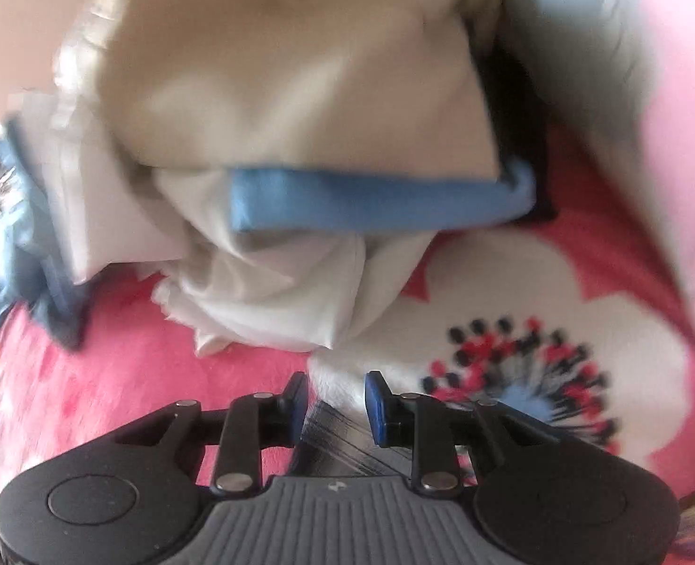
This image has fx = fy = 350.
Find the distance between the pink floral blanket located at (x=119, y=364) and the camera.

The pink floral blanket located at (x=119, y=364) sits about 9.4in away.

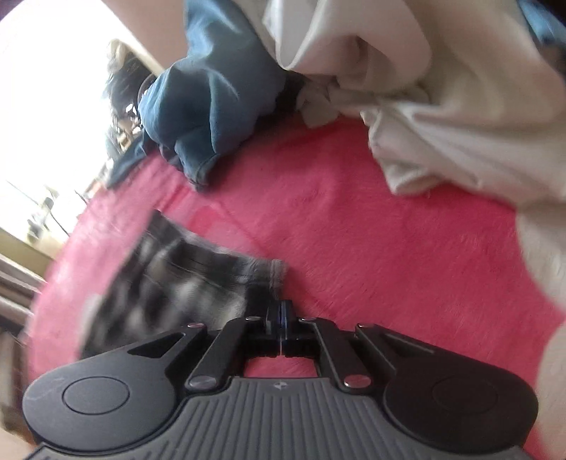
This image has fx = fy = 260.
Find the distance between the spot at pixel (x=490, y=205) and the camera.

The spot at pixel (x=490, y=205) sits about 4.7in away.

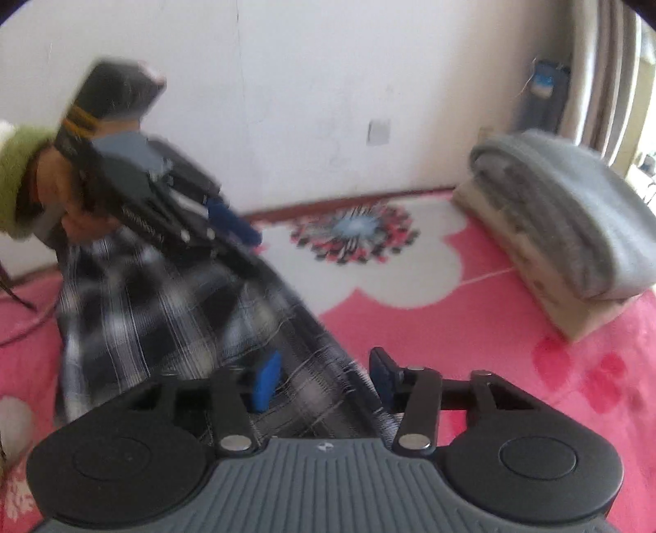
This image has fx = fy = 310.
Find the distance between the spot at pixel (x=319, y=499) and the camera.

The spot at pixel (x=319, y=499) sits about 1.6in away.

